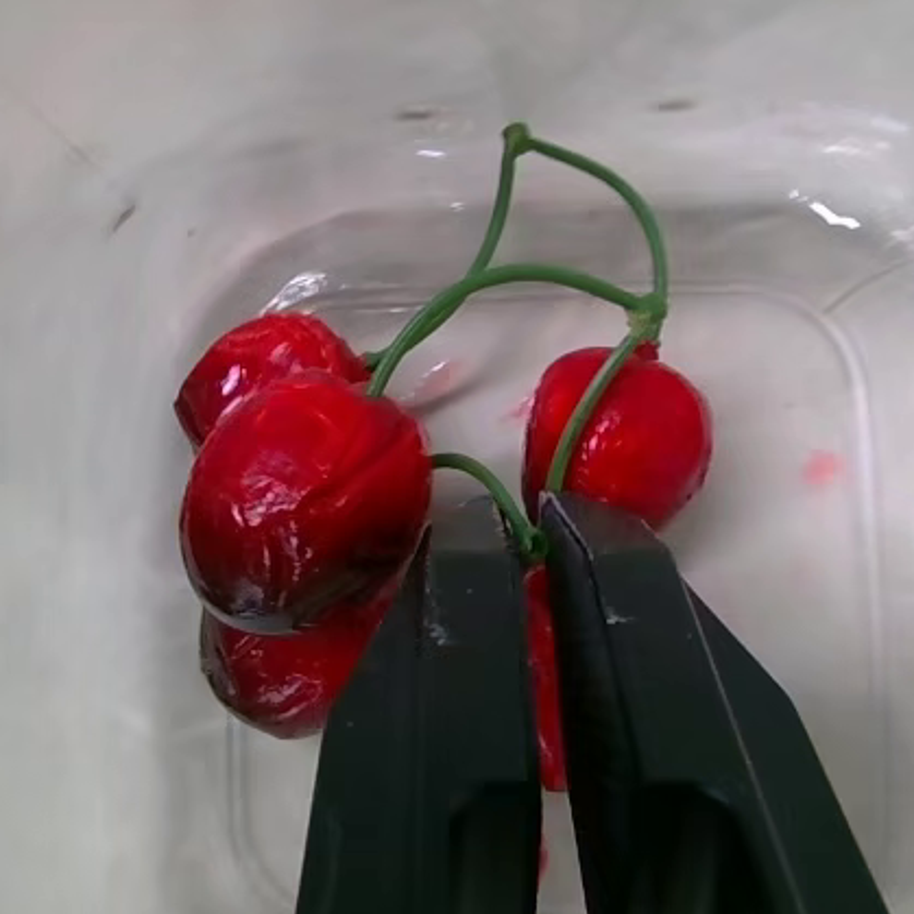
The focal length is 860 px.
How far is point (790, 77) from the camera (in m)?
0.133
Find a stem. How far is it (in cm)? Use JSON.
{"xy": [533, 535], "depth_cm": 10.0}
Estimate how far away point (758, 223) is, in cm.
13.4
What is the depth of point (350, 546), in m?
0.093
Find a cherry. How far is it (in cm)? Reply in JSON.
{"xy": [267, 350], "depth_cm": 11.9}
